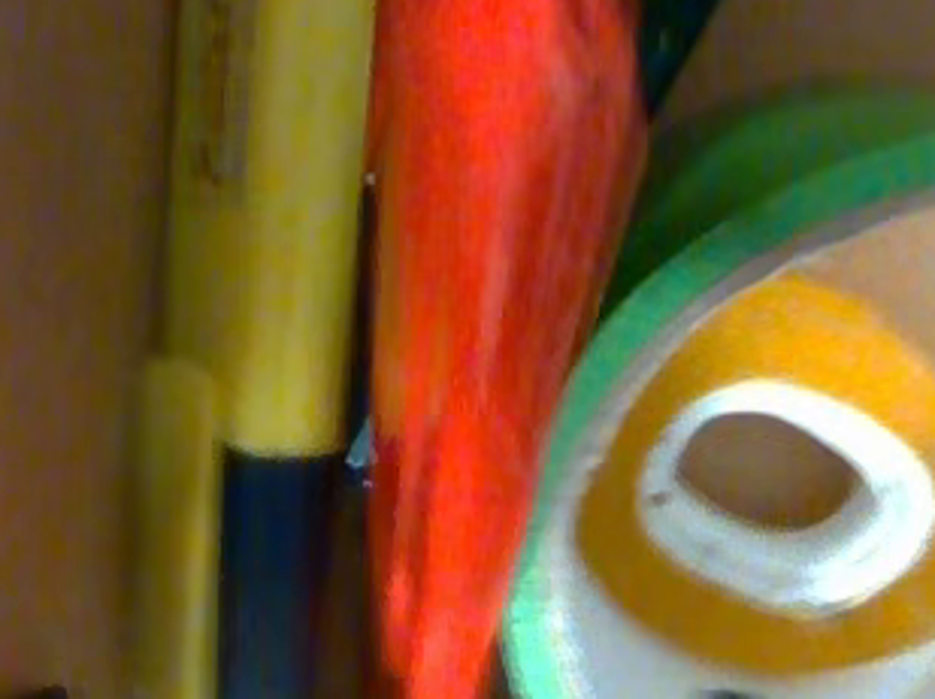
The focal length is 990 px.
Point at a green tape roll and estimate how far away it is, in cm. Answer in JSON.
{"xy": [812, 195], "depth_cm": 8.8}
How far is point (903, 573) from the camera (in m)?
0.134
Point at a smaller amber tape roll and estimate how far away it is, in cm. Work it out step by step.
Pixel: (800, 334)
Opposite edges: (679, 646), (929, 362)
Apparent size = sqrt((929 - 679)^2 + (646 - 362)^2) = 378 px
True size: about 5.1 cm
Distance from the camera = focal length * true size / apparent size = 990 * 5.1 / 378 = 13.4 cm
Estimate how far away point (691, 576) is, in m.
0.138
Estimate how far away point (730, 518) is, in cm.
14.1
